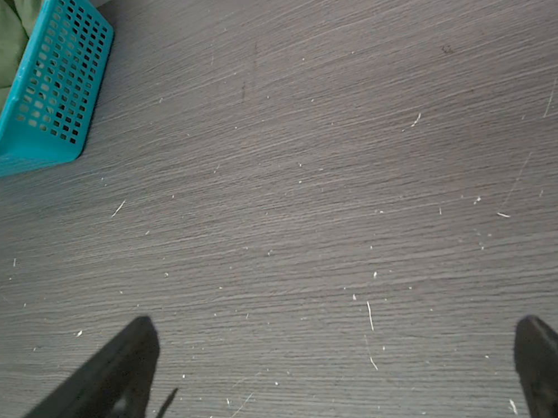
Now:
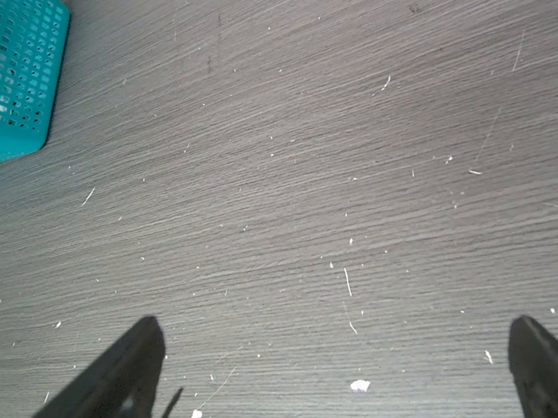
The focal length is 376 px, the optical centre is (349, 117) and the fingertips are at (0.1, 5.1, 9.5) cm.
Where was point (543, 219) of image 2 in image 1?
out of view
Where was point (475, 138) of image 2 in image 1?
[504, 181]
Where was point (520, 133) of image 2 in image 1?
[551, 179]
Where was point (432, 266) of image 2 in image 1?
[457, 307]
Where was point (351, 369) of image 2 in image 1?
[370, 406]
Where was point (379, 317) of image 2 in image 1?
[401, 355]
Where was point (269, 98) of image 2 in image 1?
[300, 126]
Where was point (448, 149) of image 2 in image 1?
[477, 189]
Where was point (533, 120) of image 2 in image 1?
out of view
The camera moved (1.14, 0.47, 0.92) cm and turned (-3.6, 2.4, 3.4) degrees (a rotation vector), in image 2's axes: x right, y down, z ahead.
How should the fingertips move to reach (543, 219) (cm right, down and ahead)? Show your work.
Match in image 1: out of view, so can't triangulate
Depth ≈ 21.8 cm
Right of the camera ≈ 11.3 cm
Down from the camera ≈ 5.5 cm
From the fingertips = (right, down, depth) - fingertips = (11.3, 5.5, 21.8) - (0.1, 5.1, 9.5) = (11.2, 0.4, 12.3) cm
If I closed now, would that point be between the fingertips? no
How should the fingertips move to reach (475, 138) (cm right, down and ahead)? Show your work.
Match in image 1: (504, 181)
Lens distortion: small
Without the rotation = (504, 181) rotated by (3.6, -2.4, -3.4) degrees = (487, 148)
Parallax in x = 487 - 475 = 12 px
Pixels from centre = 487 - 349 = 138 px
Depth = (focal length * move right - pixels from centre * move ahead) / parallax = (376 * 1.14 - 138 * 0.92) / 12 = (428.64 - 126.96) / 12 = 301.68 / 12 = 25.1 cm
Right of the camera = (x - centre x) * depth / focal length = (475 - 349) * 25.1 / 376 = 8.4 cm
Down from the camera = (y - centre y) * depth / focal length = (138 - 117) * 25.1 / 376 = 1.4 cm
From the fingertips = (right, down, depth) - fingertips = (8.4, 1.4, 25.1) - (0.1, 5.1, 9.5) = (8.3, -3.7, 15.6) cm
If I closed now, would that point be between the fingertips? no
